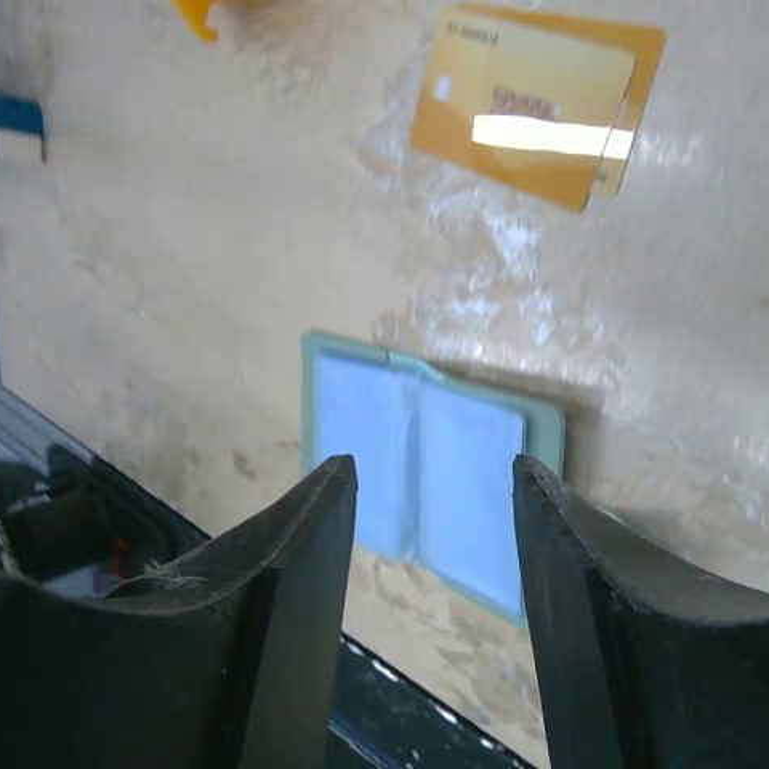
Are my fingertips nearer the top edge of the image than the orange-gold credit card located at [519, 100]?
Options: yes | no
no
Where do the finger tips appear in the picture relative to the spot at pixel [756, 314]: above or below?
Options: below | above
below
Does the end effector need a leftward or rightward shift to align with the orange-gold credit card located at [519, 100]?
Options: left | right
right
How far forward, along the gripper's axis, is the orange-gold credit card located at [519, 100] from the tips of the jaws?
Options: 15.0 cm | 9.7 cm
15.0 cm
